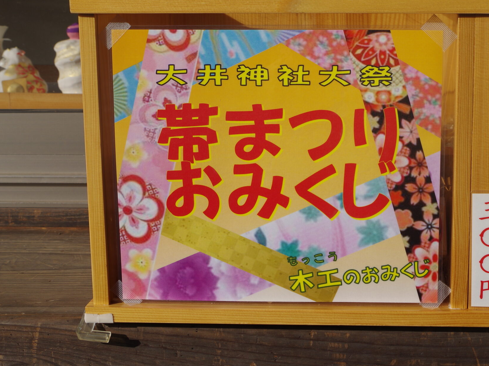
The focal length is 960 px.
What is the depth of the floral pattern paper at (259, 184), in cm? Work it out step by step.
Opposite edges: (116, 168), (440, 168)
Actual size ≈ 24.8 cm
Size in the image = 440 - 116 = 324 px
Distance from the camera = focal length · actual size / size in the image = 960 · 24.8 / 324 = 73.5 cm
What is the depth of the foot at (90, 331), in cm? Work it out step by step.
Opposite edges: (79, 322), (107, 342)
Actual size ≈ 2.8 cm
Size in the image = √((107 - 79)² + (342 - 322)²) = 34 px
Distance from the camera = focal length · actual size / size in the image = 960 · 2.8 / 34 = 79.1 cm
